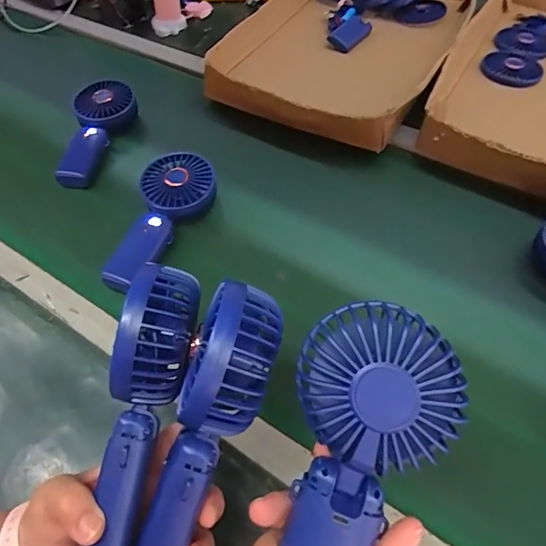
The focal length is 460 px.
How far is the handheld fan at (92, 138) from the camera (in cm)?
63.5
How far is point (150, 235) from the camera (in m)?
0.499
